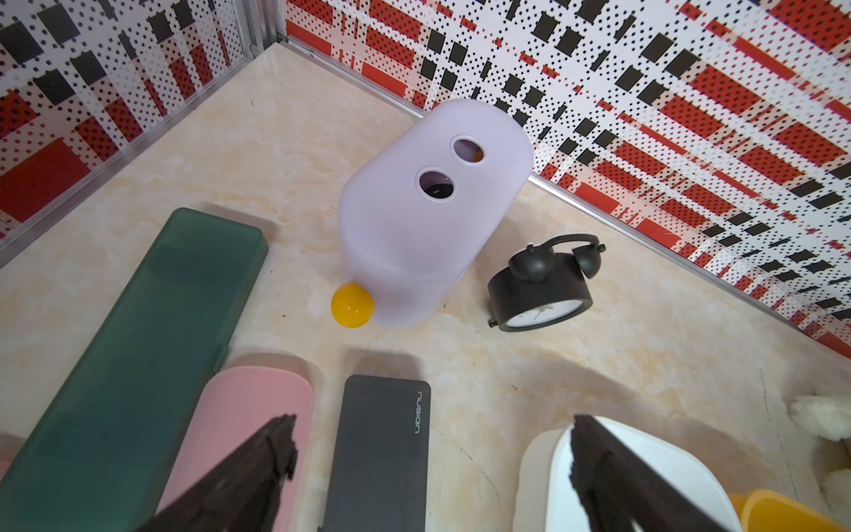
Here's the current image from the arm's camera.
> The black case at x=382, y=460 is the target. How far do I shift sideways and vertically to align, in centimeters? Roughly is fine. Count right and down as positive.
[-3, 13]
> How far does the hand need to go straight ahead to be even with the black case, in centimeters? Roughly is fine.
7
